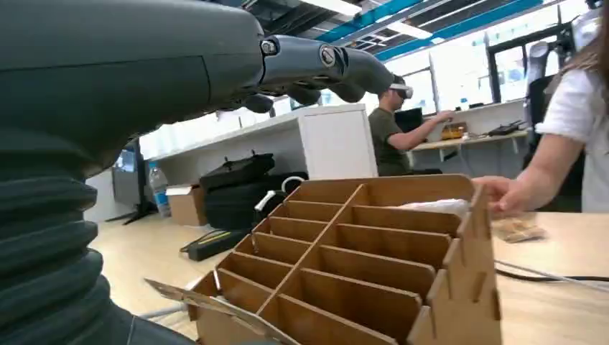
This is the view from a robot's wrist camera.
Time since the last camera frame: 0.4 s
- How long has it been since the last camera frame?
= It has been 0.4 s since the last camera frame.
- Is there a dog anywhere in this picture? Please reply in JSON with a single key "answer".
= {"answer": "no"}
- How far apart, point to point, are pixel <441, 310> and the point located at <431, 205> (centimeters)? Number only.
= 8.3
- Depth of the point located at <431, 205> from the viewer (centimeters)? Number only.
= 22.4
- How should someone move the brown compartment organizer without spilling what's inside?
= Hold it with both hands from the bottom and keep it level while moving it slowly.
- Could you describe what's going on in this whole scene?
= A black robotic hand and arm extend over a brown organizer with many compartments in a bright indoor workspace. Someone in a white top is reaching in from the right, while another person wearing a headset is by a counter in the background. Black bags and a cardboard box can be seen behind the organizer on the left.
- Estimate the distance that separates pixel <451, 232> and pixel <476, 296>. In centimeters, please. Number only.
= 4.4
